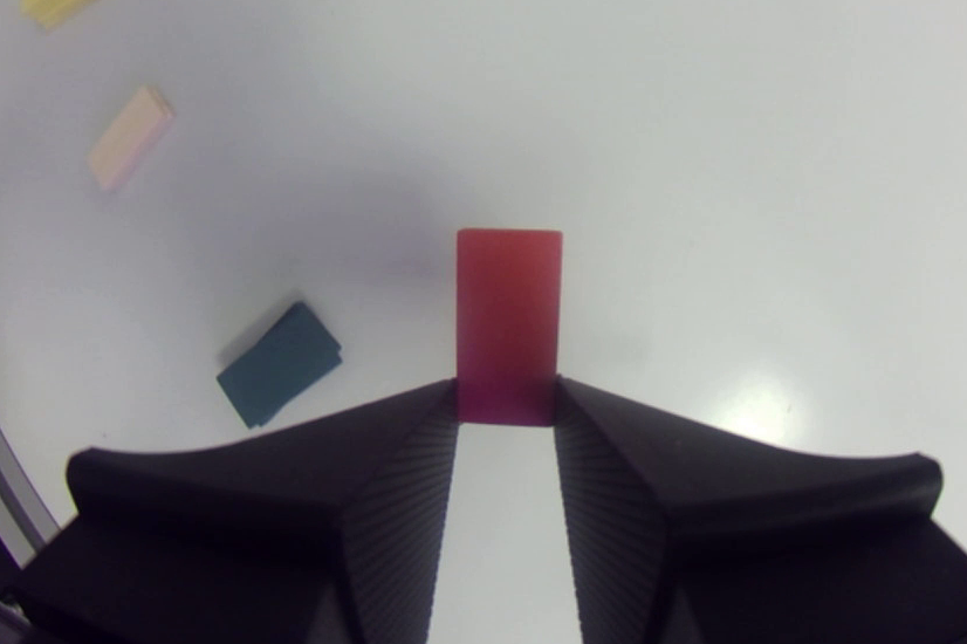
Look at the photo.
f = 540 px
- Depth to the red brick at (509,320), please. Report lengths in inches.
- Approximately 5.0 in
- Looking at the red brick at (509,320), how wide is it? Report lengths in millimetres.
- Approximately 25 mm
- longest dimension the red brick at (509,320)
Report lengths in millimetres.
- Approximately 49 mm
